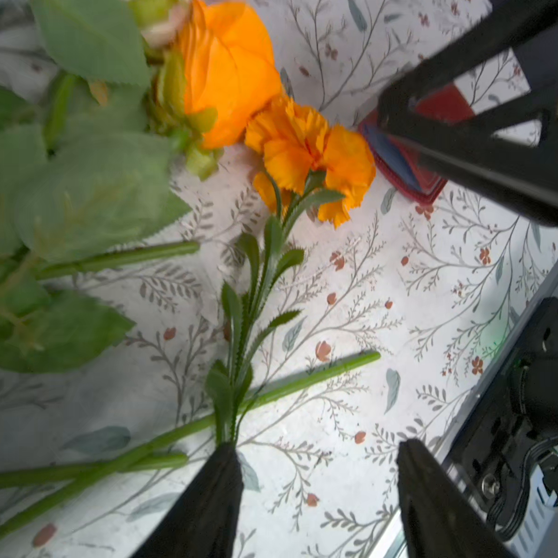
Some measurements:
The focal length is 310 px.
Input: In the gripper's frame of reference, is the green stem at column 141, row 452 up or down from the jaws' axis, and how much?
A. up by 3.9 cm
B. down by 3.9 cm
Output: B
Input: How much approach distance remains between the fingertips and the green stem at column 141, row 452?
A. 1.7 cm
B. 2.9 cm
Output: B
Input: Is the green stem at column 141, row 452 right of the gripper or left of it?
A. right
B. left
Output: B
